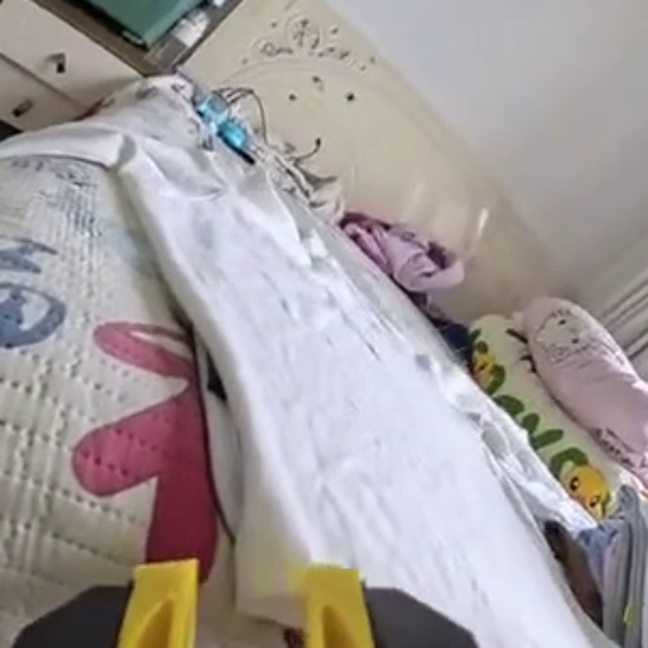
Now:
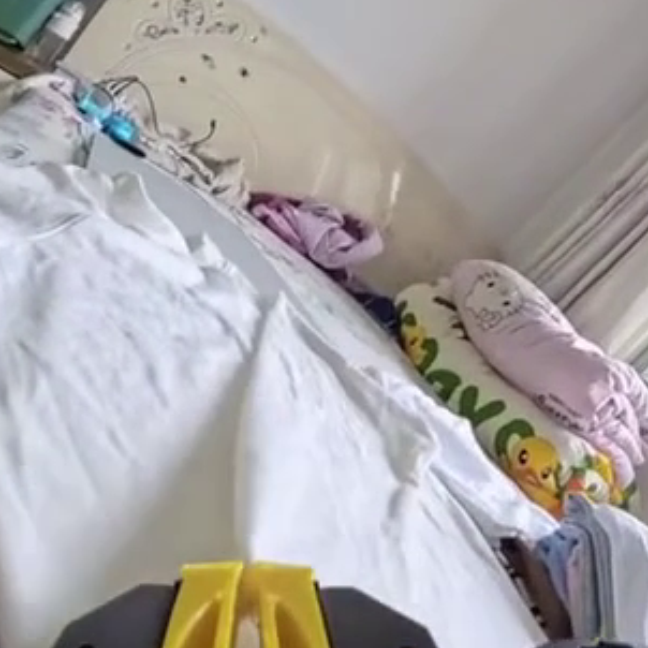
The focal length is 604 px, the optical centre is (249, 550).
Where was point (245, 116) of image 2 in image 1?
[347, 139]
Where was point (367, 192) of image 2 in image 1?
[455, 223]
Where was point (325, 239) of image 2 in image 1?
[409, 263]
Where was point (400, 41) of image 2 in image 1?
[499, 84]
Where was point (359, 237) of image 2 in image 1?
[442, 265]
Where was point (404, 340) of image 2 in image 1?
[474, 364]
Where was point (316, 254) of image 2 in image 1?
[400, 276]
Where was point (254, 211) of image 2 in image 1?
[346, 228]
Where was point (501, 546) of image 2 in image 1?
[546, 531]
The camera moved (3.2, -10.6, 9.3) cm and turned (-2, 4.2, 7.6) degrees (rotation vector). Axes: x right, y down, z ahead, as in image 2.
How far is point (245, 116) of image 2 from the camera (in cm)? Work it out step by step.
Same point in image 1: (347, 139)
Lens distortion: too large to triangulate
Depth by eye ~ 195.7 cm
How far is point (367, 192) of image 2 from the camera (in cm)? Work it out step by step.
Same point in image 1: (455, 223)
Lens distortion: too large to triangulate
Depth by eye ~ 226.6 cm
